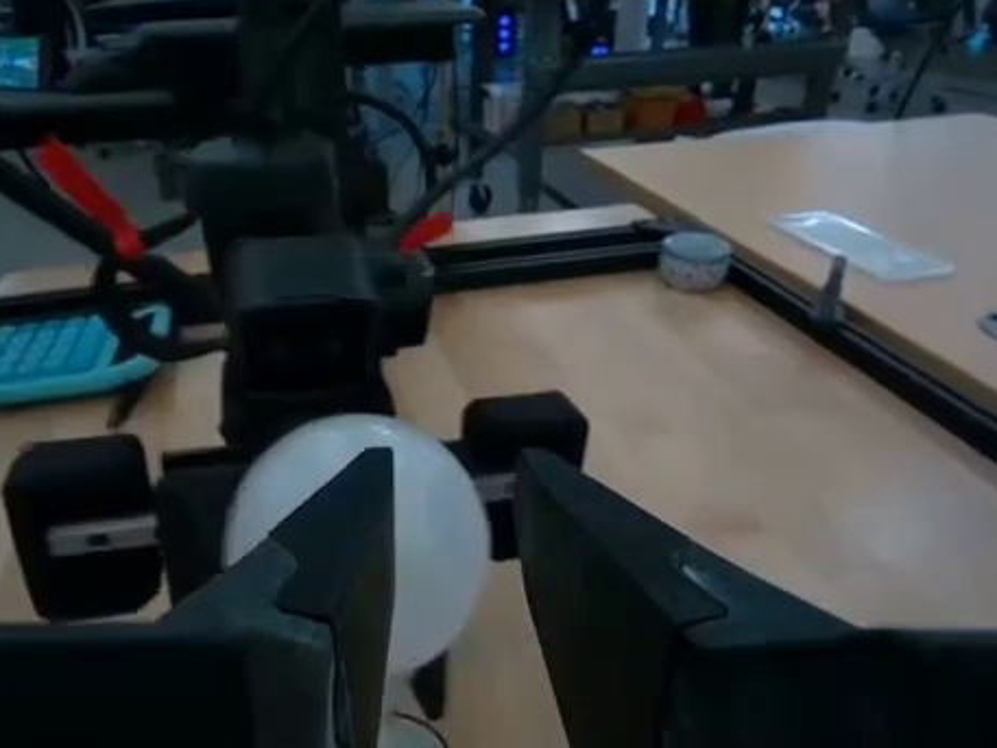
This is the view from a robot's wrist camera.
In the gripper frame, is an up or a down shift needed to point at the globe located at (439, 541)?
Down
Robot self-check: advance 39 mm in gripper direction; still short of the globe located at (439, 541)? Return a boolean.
False
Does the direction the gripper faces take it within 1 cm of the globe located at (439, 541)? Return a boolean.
False
